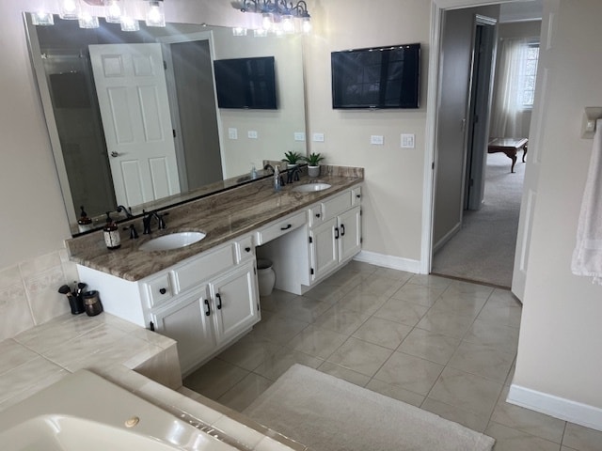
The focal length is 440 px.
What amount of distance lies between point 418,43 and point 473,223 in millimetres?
2496

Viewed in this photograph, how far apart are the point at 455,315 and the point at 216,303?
67.9 inches

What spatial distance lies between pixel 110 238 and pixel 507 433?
7.28 ft

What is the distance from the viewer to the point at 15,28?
2.00m

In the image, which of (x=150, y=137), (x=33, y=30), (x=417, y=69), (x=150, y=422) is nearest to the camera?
(x=150, y=422)

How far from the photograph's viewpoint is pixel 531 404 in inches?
89.2

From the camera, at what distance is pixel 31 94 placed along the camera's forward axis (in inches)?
82.7

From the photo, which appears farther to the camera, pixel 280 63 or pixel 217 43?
pixel 280 63

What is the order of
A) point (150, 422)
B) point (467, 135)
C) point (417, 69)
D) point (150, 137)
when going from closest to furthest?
point (150, 422), point (150, 137), point (417, 69), point (467, 135)

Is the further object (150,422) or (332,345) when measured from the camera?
(332,345)

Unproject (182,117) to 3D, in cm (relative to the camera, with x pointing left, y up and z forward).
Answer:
(80, 73, 302)

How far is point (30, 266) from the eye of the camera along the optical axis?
2.21 metres

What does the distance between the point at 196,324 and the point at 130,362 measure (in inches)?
21.0

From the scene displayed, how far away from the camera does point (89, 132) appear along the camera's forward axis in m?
2.41

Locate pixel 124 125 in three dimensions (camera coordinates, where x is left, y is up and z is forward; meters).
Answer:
(1.03, 0.58, 2.60)

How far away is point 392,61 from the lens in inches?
134

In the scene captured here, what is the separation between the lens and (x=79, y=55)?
2314 millimetres

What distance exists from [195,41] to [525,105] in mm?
8217

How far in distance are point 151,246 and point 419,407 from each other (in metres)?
1.70

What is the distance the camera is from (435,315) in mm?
3199

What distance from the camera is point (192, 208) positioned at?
3004mm

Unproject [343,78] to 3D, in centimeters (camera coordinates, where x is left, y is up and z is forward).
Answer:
(-35, 121, 366)

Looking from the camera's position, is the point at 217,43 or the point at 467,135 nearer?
the point at 217,43
